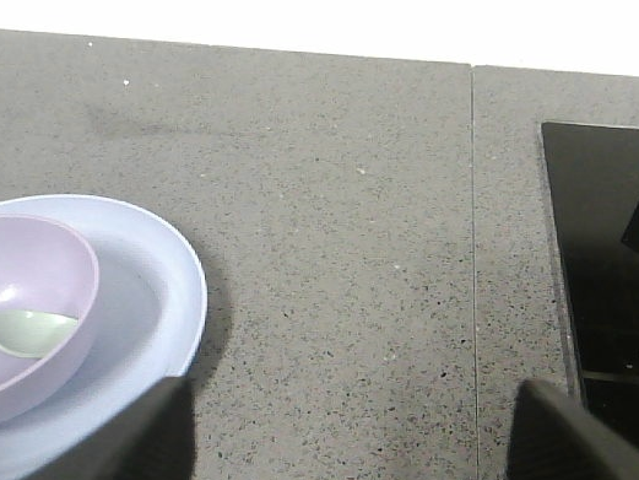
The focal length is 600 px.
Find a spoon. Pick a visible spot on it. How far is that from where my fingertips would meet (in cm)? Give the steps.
Where the fingertips would meet: at (361, 423), depth ≈ 12.0 cm
Spoon: at (23, 333), depth ≈ 35.1 cm
Ahead = object depth - fingertip depth = 35.1 - 12.0 = 23.1 cm
Right of the fingertips ≈ -19.4 cm
Down from the fingertips ≈ 0.5 cm
Distance = sqrt(ahead^2 + right^2 + down^2) = sqrt(23.1^2 + (-19.4)^2 + 0.5^2) = 30.2 cm
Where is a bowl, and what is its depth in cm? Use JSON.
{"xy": [27, 262], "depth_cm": 38.7}
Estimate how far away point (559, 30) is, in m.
0.61
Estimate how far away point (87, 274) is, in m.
0.35
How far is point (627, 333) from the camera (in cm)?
38.8
